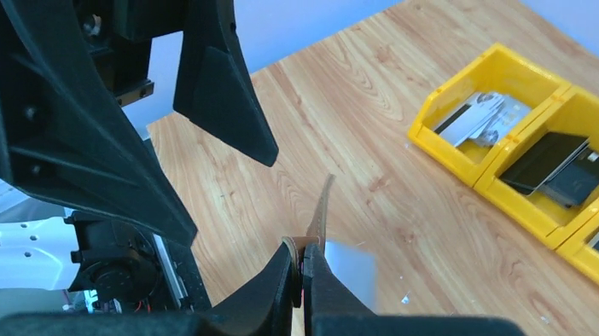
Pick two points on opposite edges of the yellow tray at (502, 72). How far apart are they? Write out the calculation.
Physical size ≈ 18.5 cm
Edges: (433, 158), (529, 61)
Size in the image = √((529 - 433)² + (158 - 61)²) = 136 px
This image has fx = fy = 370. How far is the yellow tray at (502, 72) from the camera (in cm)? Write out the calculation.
Distance from the camera = focal length × physical size / size in the image = 370 × 18.5 / 136 = 50.3 cm
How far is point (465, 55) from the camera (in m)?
0.619
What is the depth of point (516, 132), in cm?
45.1
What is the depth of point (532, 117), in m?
0.459
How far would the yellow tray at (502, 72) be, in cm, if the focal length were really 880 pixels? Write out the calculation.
Distance from the camera = focal length × physical size / size in the image = 880 × 18.5 / 136 = 119.7 cm
